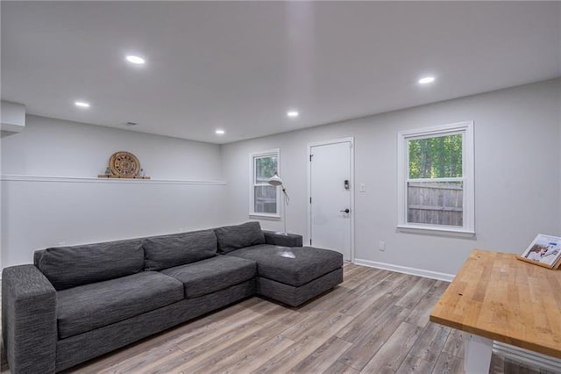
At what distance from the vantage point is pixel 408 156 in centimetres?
413

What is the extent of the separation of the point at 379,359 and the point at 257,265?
62.8 inches

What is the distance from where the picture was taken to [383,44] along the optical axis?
2264mm

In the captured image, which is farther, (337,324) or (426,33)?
(337,324)

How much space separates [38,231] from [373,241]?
5151 mm

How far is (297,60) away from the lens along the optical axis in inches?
101

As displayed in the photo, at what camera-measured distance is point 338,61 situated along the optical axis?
256 centimetres

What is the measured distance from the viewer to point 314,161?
519 centimetres

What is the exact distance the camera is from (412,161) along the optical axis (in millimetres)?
4105

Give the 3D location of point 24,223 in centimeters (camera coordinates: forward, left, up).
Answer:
(400, 374, -53)

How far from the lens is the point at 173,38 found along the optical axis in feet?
7.13

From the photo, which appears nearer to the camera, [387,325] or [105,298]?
[105,298]

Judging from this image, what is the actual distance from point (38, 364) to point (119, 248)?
111 cm

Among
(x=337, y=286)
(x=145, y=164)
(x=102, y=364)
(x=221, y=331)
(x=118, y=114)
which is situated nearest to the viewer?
(x=102, y=364)

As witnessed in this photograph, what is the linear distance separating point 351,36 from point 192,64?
1.49 m

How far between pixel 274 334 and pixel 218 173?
17.4ft

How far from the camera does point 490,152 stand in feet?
11.1

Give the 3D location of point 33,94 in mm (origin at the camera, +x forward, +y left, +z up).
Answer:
(3422, 3087, 1157)

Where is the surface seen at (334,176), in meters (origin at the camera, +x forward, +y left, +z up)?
(4.88, -0.96, 0.20)

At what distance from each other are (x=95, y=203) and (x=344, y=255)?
437 cm

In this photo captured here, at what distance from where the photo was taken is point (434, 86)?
321 centimetres

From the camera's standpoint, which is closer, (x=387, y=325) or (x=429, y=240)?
(x=387, y=325)

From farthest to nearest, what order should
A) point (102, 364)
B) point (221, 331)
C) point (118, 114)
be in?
point (118, 114) > point (221, 331) > point (102, 364)
